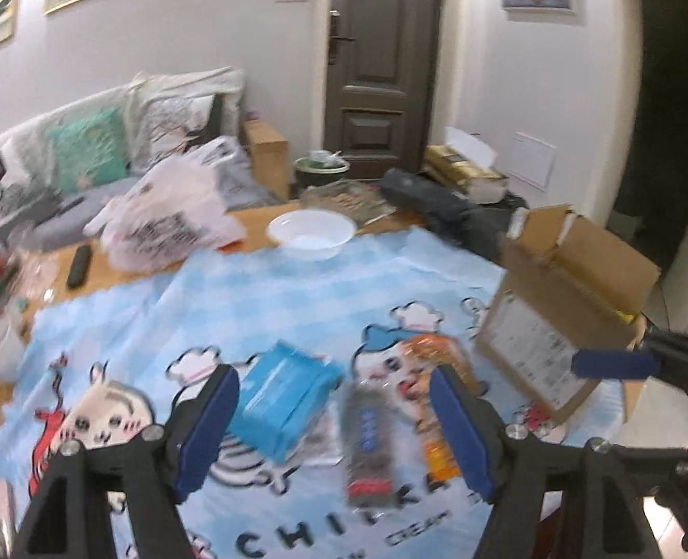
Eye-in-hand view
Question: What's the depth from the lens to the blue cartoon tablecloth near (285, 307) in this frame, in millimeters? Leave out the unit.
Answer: 410

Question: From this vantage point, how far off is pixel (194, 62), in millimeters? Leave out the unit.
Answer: 1226

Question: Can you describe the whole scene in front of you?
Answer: You are looking over a table covered with a light-blue cartoon-printed cloth, with a blue pack, a dark clear-wrapped packet and an orange packet lying between your gripper's fingers. An open cardboard box stands on the right, and a white plastic bag and a white bowl sit towards the back. Behind the table are a sofa with cushions and a dark door.

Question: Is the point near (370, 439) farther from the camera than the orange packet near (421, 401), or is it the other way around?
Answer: orange packet

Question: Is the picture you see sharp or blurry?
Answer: The picture is somewhat blurry and soft, so fine details are hard to make out.

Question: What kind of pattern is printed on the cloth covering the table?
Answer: Cartoon characters and checks

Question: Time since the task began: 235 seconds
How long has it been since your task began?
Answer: It has been 235 seconds since the task began.

